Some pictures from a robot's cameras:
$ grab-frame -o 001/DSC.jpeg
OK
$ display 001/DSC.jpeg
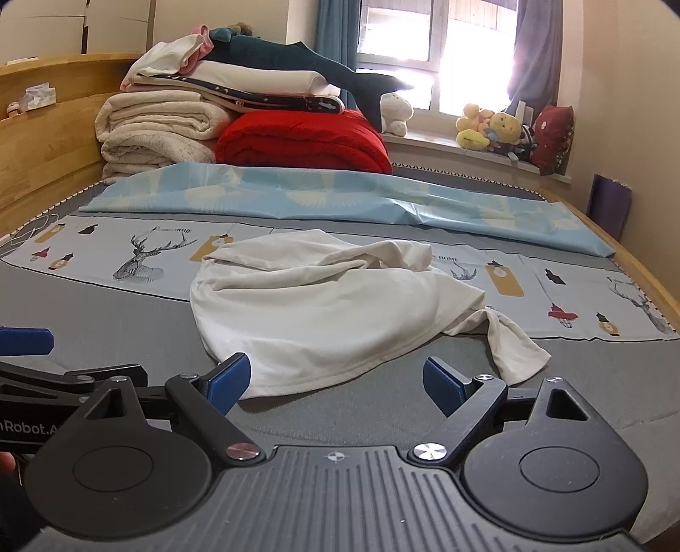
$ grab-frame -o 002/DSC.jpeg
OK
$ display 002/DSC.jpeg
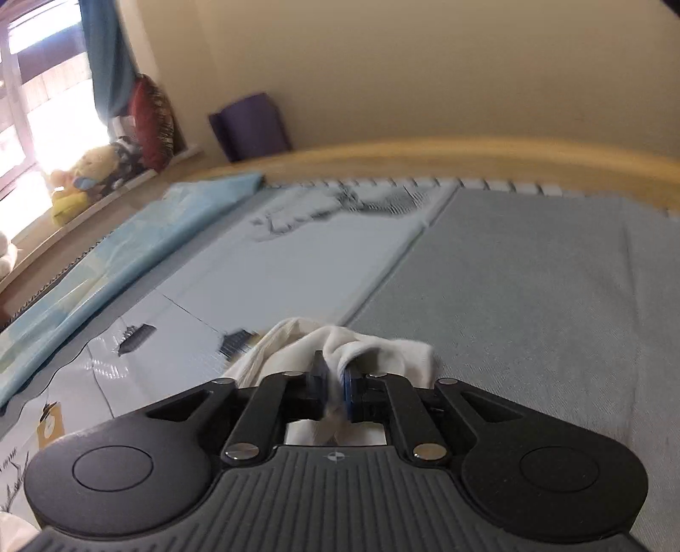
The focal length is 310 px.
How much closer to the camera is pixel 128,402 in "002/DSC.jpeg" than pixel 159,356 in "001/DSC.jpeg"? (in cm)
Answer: 15.6 centimetres
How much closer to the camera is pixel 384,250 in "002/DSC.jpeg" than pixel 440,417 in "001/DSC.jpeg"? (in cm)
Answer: 4.8 centimetres
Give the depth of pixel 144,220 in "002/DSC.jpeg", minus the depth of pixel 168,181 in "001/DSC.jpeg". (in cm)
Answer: -25.1 centimetres
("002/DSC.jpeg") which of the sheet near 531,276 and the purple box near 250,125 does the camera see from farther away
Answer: the purple box
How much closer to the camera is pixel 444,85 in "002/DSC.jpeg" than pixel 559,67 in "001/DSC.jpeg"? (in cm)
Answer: 60.5 centimetres
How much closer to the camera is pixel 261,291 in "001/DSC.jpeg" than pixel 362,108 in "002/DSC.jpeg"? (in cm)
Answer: 33.7 centimetres
